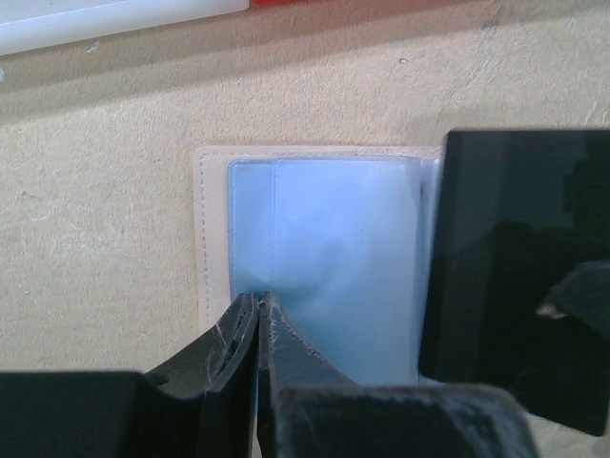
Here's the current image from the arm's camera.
the black card at (x=545, y=190) observed depth	14 centimeters
the black card at (x=545, y=190) lateral position vs fingertips	10 centimeters right
